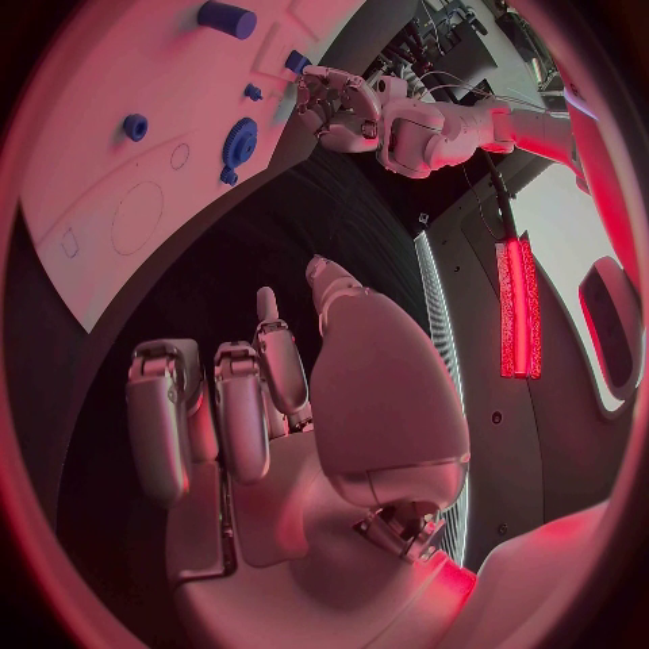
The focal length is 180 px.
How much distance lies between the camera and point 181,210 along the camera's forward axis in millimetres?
166

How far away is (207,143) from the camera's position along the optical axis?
14.1 centimetres

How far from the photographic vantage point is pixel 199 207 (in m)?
0.19

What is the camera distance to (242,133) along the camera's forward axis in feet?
0.54

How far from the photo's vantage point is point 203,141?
0.13 meters

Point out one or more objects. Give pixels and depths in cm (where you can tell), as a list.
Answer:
- gear (241, 139): 17.1 cm
- board (108, 162)

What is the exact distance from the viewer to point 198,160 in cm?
14.4

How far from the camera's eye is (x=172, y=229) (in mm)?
167

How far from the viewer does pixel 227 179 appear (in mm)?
200
